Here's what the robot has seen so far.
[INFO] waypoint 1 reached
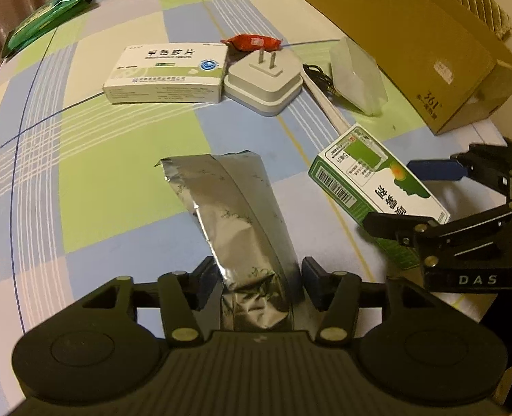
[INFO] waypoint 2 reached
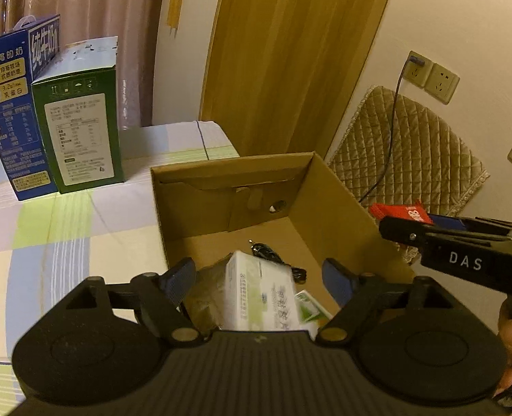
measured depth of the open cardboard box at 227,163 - 0.277 m
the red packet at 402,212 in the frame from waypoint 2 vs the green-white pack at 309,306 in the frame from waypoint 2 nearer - the red packet
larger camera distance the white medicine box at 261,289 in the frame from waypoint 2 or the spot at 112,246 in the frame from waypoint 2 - the spot at 112,246 in the frame from waypoint 2
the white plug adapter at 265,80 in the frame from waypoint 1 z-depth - 0.207 m
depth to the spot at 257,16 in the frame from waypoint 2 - 0.434 m
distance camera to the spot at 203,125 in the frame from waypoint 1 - 0.216 m
